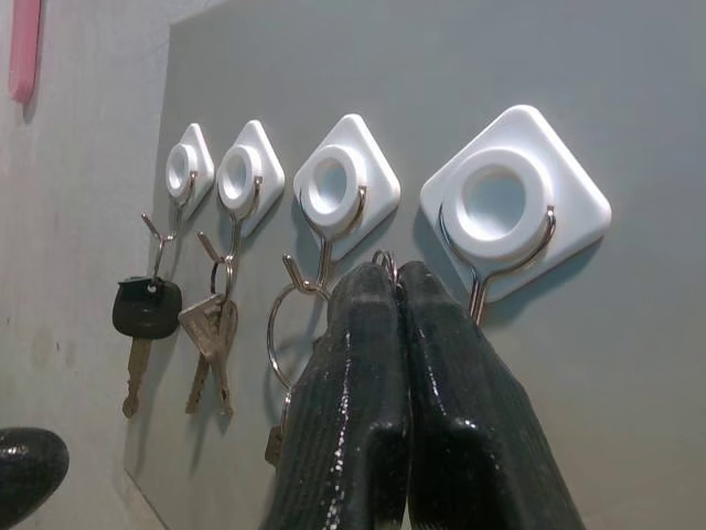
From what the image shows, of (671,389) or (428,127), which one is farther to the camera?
(428,127)

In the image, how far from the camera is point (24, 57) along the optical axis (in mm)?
504

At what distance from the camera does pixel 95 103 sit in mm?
364

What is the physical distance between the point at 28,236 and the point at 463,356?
60.6 cm

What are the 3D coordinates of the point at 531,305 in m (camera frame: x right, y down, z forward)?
(0.046, 0.011, 0.113)

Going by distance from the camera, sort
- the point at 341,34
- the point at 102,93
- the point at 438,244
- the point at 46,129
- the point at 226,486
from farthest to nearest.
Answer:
the point at 46,129 > the point at 102,93 > the point at 226,486 > the point at 341,34 > the point at 438,244

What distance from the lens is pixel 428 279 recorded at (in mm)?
96

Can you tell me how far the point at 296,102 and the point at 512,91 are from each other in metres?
0.090

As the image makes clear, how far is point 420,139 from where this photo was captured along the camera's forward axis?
0.449 ft

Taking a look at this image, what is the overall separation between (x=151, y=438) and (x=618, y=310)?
0.248 metres

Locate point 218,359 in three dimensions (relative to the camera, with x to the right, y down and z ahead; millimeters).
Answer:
(-58, 42, 192)

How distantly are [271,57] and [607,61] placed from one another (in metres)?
0.133

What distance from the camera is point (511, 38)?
0.119 m

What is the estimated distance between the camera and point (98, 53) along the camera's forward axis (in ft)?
1.174

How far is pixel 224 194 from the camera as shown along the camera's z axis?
0.649ft

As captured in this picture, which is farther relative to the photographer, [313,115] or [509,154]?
[313,115]

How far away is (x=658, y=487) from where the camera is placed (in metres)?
0.094

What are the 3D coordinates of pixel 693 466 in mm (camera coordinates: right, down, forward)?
(69, 41, 90)

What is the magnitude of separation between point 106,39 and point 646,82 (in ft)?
1.261

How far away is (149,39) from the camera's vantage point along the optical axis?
0.287m

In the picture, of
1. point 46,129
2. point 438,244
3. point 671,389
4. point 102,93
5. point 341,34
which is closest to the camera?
point 671,389

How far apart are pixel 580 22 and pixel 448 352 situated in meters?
0.093

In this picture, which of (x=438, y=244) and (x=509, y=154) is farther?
(x=438, y=244)
